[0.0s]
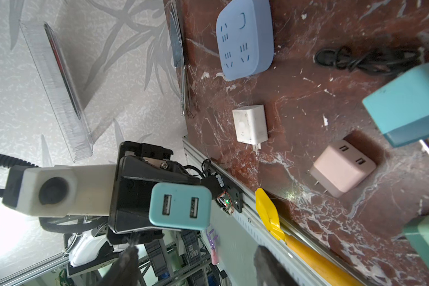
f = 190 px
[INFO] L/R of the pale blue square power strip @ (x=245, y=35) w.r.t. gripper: Right
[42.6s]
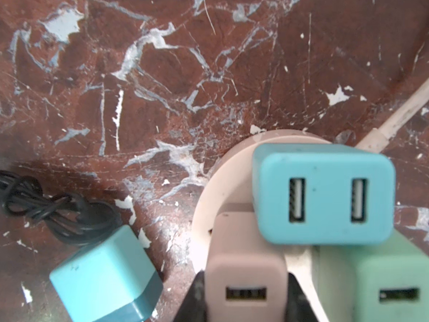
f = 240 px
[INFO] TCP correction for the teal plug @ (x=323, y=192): Right: 2.7 cm and up: 3.7 cm
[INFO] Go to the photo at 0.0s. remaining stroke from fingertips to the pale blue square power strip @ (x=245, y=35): 23.2 cm
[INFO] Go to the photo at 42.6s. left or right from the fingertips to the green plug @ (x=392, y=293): Right
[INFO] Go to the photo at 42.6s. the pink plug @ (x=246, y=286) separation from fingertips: 1.6 cm
